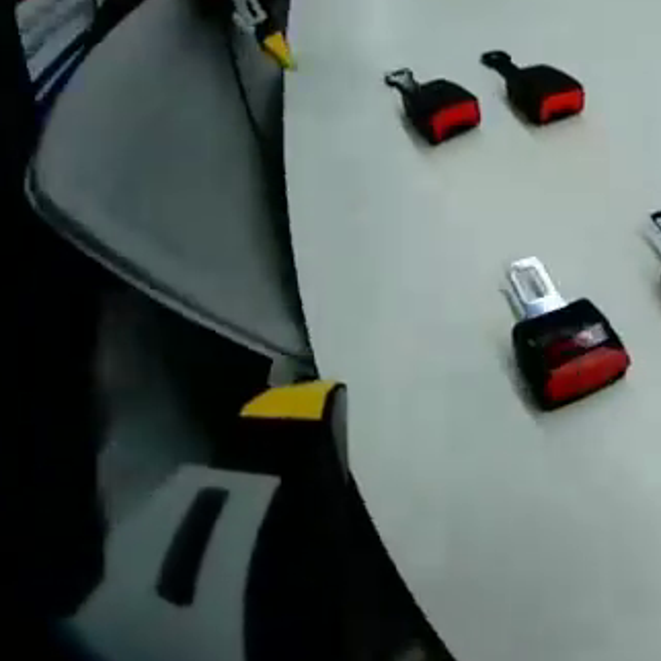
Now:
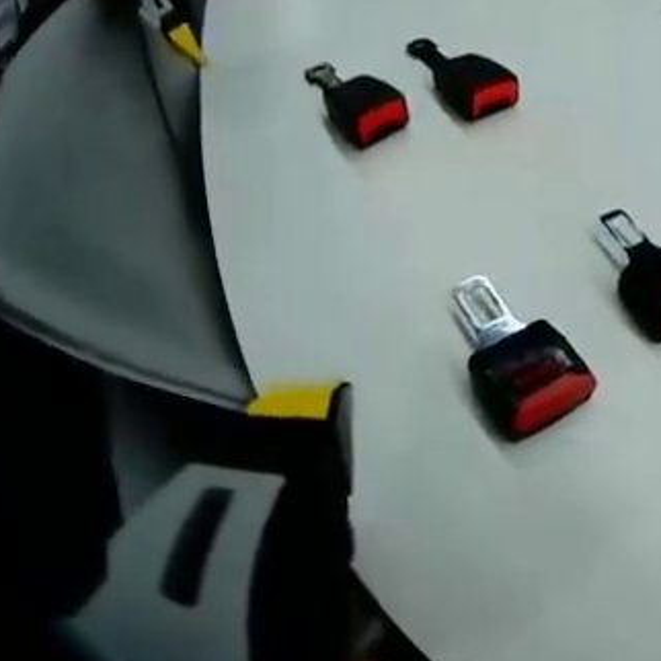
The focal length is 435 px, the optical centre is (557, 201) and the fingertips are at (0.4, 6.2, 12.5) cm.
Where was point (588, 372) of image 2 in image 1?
[623, 350]
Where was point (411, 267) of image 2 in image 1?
[469, 252]
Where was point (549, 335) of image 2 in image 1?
[590, 313]
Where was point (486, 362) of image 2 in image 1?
[529, 333]
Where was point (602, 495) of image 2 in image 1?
[634, 469]
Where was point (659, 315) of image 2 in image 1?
out of view
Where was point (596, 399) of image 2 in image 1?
[631, 378]
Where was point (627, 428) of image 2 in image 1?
[660, 409]
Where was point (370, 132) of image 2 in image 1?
[443, 130]
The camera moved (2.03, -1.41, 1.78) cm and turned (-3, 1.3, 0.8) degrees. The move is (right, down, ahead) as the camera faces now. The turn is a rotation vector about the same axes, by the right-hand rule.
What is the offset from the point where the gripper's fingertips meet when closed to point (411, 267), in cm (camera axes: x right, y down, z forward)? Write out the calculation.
Match in image 1: (469, 252)
Lens distortion: too large to triangulate
Depth by eye: about 24.5 cm
Right of the camera: about -8.6 cm
Down from the camera: about 3.9 cm
From the fingertips = (right, down, depth) - fingertips = (-8.6, 3.9, 24.5) - (0.4, 6.2, 12.5) = (-9.0, -2.3, 12.0) cm
Between the fingers? no
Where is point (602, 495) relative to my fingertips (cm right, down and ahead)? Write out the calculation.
Match in image 1: (634, 469)
Lens distortion: too large to triangulate
Depth by eye: about 17.2 cm
Right of the camera: about 2.1 cm
Down from the camera: about 14.0 cm
From the fingertips = (right, down, depth) - fingertips = (2.1, 14.0, 17.2) - (0.4, 6.2, 12.5) = (1.7, 7.8, 4.7) cm
Between the fingers? no
